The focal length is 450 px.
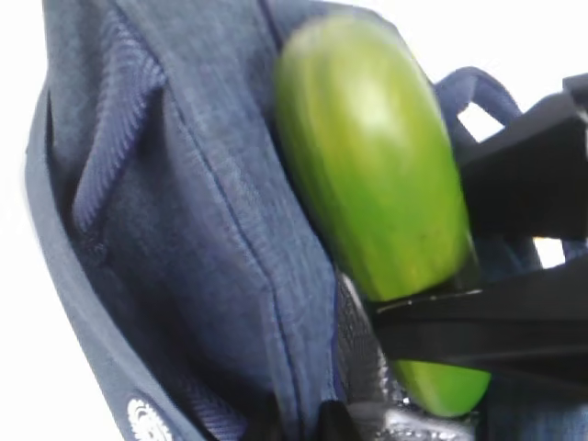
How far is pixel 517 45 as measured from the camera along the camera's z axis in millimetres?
448

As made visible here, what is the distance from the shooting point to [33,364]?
0.255 meters

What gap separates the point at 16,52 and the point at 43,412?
21.0 cm

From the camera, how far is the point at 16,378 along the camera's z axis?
0.252m

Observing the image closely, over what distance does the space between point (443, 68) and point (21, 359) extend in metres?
0.381

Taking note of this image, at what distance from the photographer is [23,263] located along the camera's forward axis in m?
0.259

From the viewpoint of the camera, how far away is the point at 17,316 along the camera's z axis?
0.255 m

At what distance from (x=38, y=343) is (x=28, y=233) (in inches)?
2.45

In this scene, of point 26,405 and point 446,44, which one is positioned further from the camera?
point 446,44

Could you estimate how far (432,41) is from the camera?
0.403 meters

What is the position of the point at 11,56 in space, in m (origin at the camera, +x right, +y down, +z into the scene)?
(-0.170, -0.090, 0.274)

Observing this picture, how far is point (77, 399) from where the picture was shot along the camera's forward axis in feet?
0.853

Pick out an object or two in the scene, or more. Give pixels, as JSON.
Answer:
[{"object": "bag", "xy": [185, 231]}, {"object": "cucumber", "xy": [377, 175]}]

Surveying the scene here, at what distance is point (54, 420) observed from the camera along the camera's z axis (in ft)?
0.837

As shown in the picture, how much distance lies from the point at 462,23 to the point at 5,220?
1.312ft

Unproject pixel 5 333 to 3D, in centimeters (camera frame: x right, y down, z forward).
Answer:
(-16.0, 7.0, 25.2)
